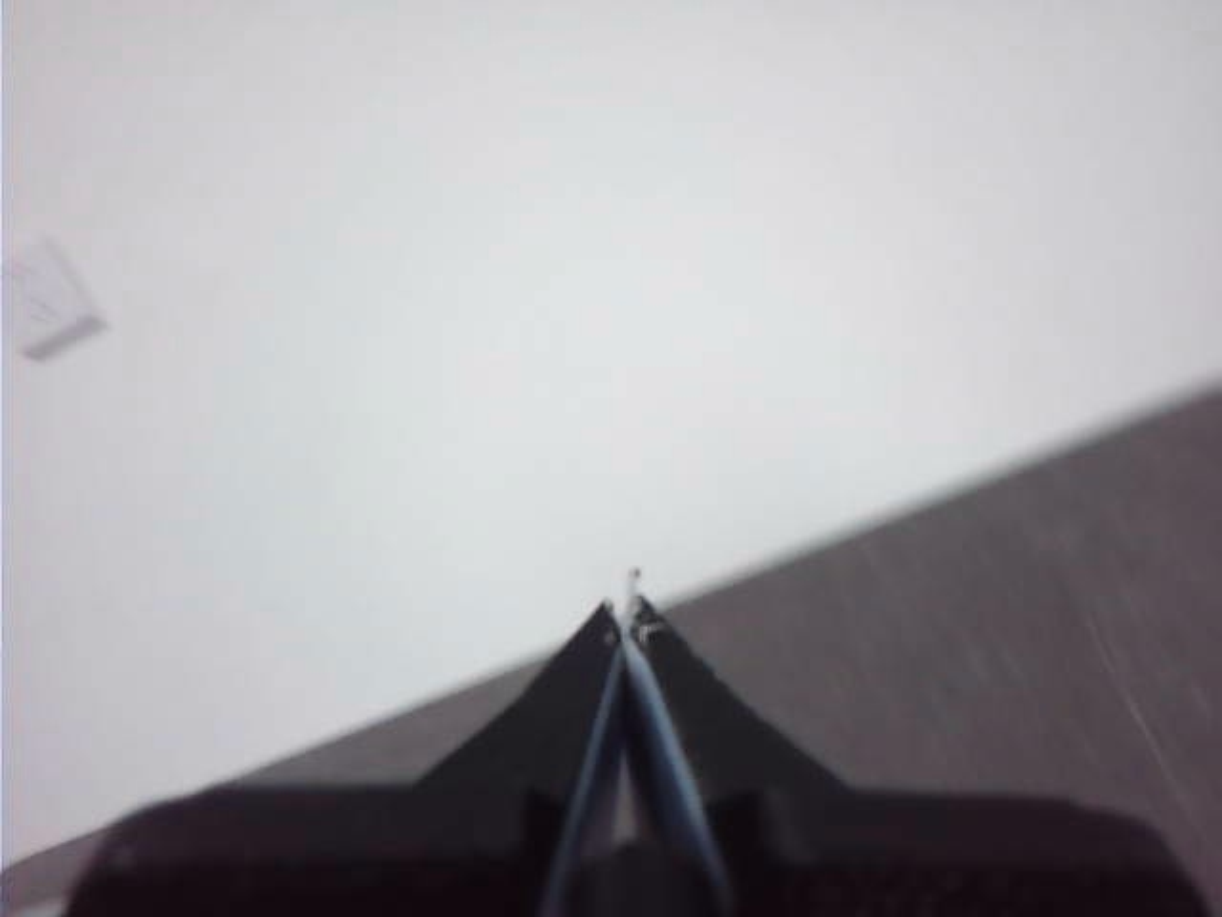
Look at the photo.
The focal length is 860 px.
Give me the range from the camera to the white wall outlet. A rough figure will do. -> ~0.82 meters
